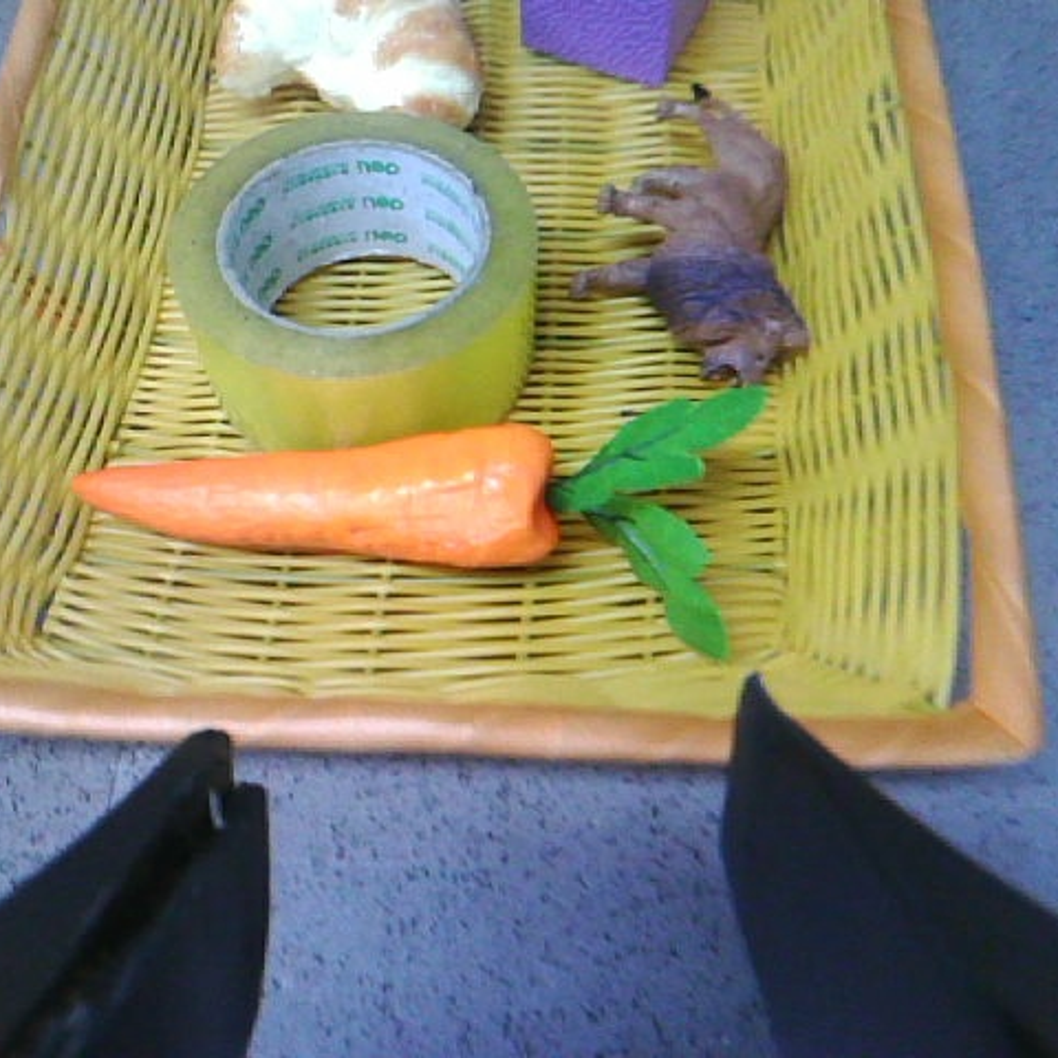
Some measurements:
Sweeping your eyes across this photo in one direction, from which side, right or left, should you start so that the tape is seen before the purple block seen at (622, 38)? left
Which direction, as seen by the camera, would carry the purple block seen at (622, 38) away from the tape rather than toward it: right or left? right
